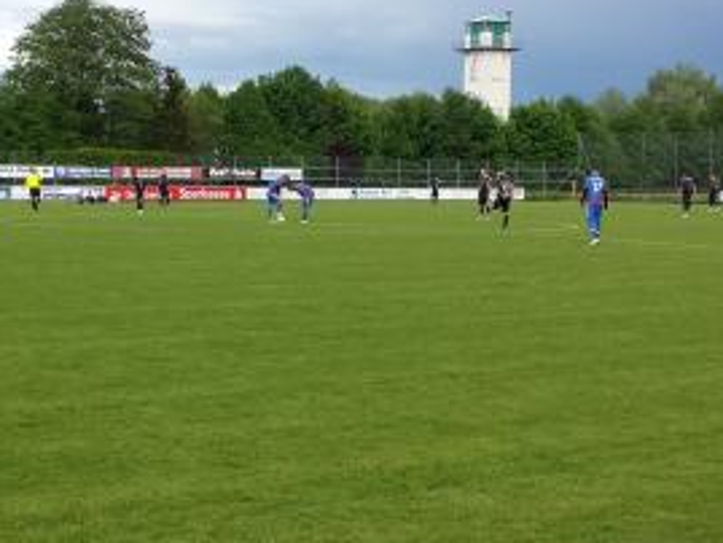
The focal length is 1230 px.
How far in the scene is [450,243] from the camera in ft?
96.3

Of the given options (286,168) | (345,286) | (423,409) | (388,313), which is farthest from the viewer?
(286,168)

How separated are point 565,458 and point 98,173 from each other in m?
65.0

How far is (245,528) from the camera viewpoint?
605 centimetres

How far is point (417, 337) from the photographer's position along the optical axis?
12.8m

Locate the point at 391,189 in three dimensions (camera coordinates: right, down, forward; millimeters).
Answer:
(1812, -5147, 77799)

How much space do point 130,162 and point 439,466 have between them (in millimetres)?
69261

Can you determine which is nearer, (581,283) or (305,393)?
(305,393)

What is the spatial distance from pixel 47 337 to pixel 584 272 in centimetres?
1174

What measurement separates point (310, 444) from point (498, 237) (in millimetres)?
25087

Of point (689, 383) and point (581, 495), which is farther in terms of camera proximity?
point (689, 383)

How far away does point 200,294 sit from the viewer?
16.3m

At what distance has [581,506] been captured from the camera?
6.72 meters

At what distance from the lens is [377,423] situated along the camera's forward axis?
8.57 m

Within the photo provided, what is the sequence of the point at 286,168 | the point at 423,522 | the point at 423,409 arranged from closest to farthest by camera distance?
the point at 423,522 → the point at 423,409 → the point at 286,168

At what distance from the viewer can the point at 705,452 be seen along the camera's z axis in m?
8.10

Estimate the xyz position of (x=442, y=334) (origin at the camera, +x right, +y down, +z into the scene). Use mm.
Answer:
(828, 656, 13079)

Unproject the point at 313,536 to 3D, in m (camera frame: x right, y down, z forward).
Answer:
(-0.24, 1.27, 5.98)

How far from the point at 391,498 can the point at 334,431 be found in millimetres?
1612

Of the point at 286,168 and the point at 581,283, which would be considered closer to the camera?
the point at 581,283

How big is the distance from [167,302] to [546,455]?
826 cm

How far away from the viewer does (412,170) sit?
262 feet

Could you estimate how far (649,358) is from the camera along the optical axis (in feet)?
38.9
